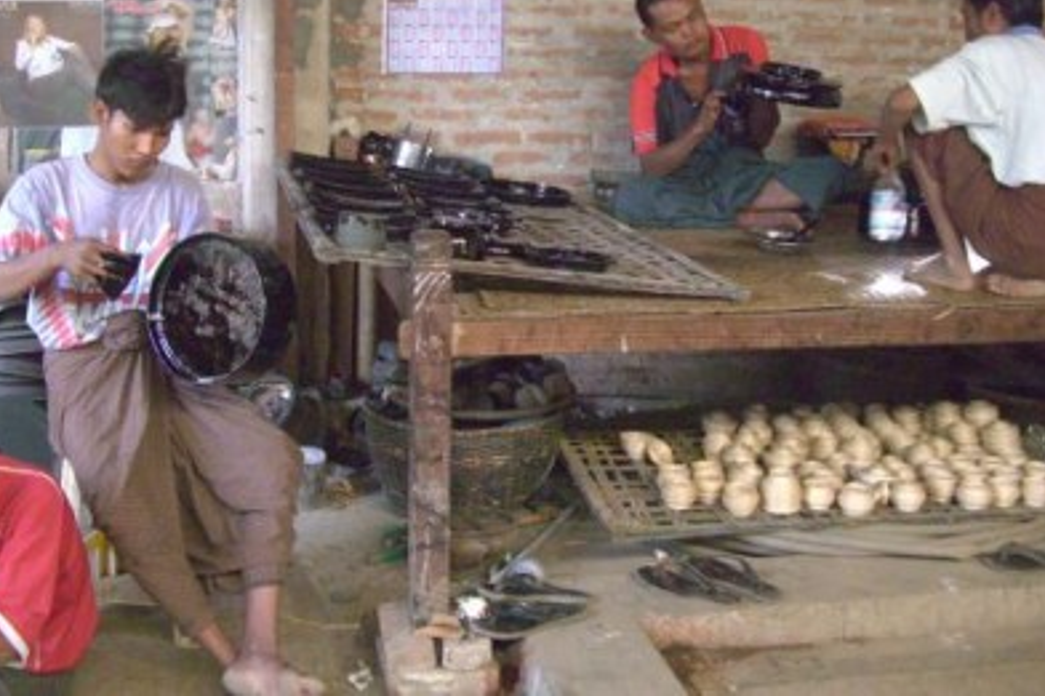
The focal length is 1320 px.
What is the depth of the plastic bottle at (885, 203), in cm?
492.6
